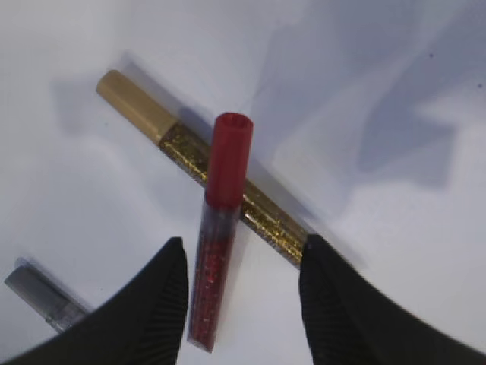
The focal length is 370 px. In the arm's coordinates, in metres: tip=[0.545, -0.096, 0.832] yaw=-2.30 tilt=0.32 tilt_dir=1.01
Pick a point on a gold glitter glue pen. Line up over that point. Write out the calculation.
Gold glitter glue pen: at (198, 155)
Going straight down, the gripper lands at: (262, 199)
Offset right in the picture: about -0.026 m
Offset up in the picture: about 0.016 m
Picture right, in the arm's axes = (cos(yaw), sin(yaw)) = (cos(-2.30), sin(-2.30)) = (-0.666, -0.746)
Picture up, in the arm's axes = (-sin(yaw), cos(yaw)) = (0.746, -0.666)
Move = offset right * picture right + offset up * picture up = -0.026 * (-0.666, -0.746) + 0.016 * (0.746, -0.666) = (0.029, 0.009) m
Goal = tip + move = (0.545, -0.096) + (0.029, 0.009) = (0.574, -0.087) m
Distance to move = sqrt(0.029^2 + 0.009^2) = 0.030 m
Lined up before the move (within 0.02 m)? 0.030 >= 0.02, so no
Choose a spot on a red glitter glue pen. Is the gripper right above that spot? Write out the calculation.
Red glitter glue pen: at (218, 227)
Going straight down, the gripper lands at: (262, 199)
Offset right in the picture: about -0.014 m
Offset up in the picture: about -0.007 m
Picture right, in the arm's axes = (cos(yaw), sin(yaw)) = (cos(-2.30), sin(-2.30)) = (-0.666, -0.746)
Picture up, in the arm's axes = (-sin(yaw), cos(yaw)) = (0.746, -0.666)
Move = offset right * picture right + offset up * picture up = -0.014 * (-0.666, -0.746) + (-0.007) * (0.746, -0.666) = (0.004, 0.015) m
Goal = tip + move = (0.545, -0.096) + (0.004, 0.015) = (0.549, -0.081) m
Distance to move = sqrt(0.004^2 + 0.015^2) = 0.016 m
Lined up (within 0.02 m)? 0.016 < 0.02, so yes
